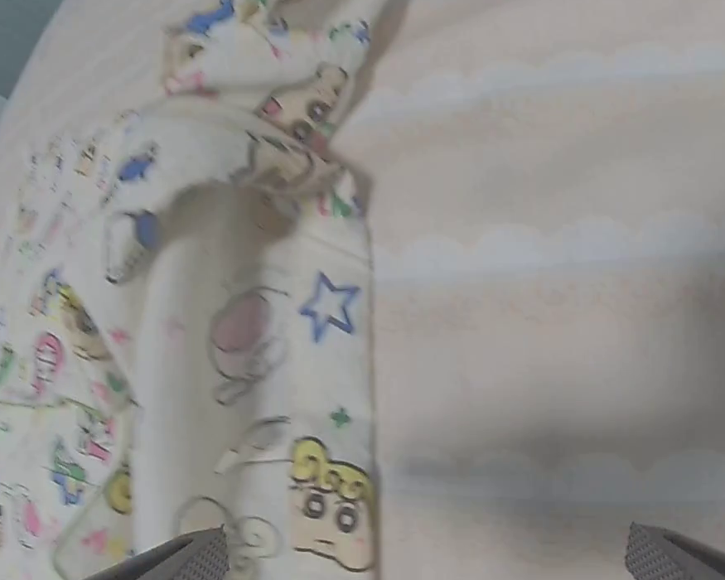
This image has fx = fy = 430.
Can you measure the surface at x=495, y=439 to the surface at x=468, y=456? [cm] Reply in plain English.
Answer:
The surface at x=495, y=439 and the surface at x=468, y=456 sit about 1.1cm from each other.
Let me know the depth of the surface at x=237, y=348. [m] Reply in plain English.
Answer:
The surface at x=237, y=348 has a depth from the camera of 0.168m.
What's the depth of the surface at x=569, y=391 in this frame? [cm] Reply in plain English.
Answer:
The z-distance from the camera to the surface at x=569, y=391 is 12.1cm.
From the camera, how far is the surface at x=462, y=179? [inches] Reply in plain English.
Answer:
Seen from the camera, the surface at x=462, y=179 lies at a depth of 6.3in.
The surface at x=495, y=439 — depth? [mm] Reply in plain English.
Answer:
From the lens, the surface at x=495, y=439 is about 127mm away.
